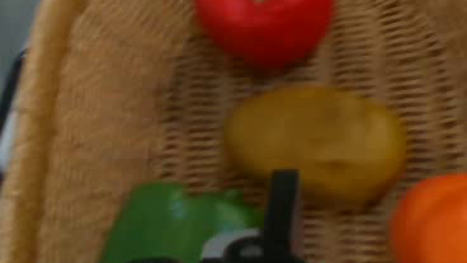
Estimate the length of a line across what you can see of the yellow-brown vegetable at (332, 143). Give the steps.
Physical span ≈ 8.5 cm
Endpoints: (234, 112), (401, 166)
Span in the image = √((401 − 234)² + (166 − 112)²) = 176 px
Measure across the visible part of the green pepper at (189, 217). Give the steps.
Physical span ≈ 6.7 cm
Endpoints: (103, 251), (241, 198)
Span in the image = √((241 − 103)² + (251 − 198)²) = 148 px
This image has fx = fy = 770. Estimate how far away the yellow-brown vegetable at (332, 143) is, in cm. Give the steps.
Depth = focal length × physical span / span in the image = 770 × 8.5 / 176 = 37.2 cm
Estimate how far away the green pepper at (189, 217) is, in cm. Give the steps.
Depth = focal length × physical span / span in the image = 770 × 6.7 / 148 = 34.9 cm
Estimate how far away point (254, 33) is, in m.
0.400
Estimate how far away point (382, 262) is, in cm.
38.8
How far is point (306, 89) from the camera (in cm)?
37.7
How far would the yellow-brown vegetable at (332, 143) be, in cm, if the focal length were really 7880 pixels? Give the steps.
Depth = focal length × physical span / span in the image = 7880 × 8.5 / 176 = 380.6 cm
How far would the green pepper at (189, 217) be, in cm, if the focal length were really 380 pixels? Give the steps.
Depth = focal length × physical span / span in the image = 380 × 6.7 / 148 = 17.2 cm
